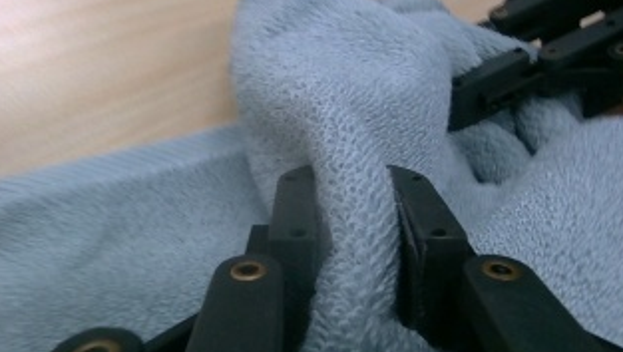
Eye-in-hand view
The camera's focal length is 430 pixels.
measured distance the spot at pixel (209, 74) to the spot at pixel (363, 259) (cm) ... 15
the spot at pixel (363, 259) observed depth (cm) ... 8
measured distance the spot at pixel (361, 28) to the spot at pixel (120, 247) (cm) ... 11
the spot at pixel (66, 120) depth (from camera) (cm) ... 16
